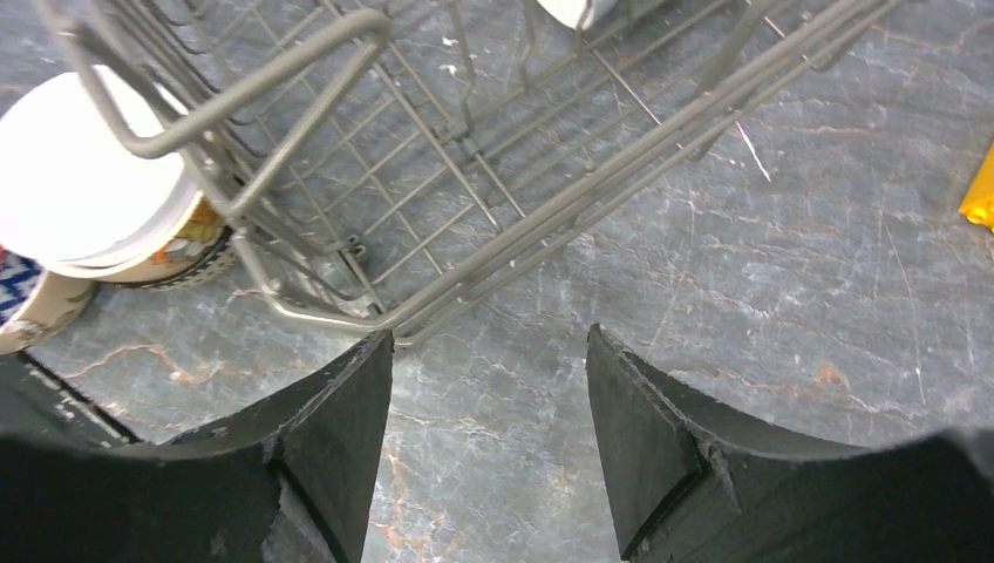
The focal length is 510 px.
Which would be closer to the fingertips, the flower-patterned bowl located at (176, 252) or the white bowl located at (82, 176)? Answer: The flower-patterned bowl
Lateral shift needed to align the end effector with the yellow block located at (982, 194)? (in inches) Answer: 12.4 inches right
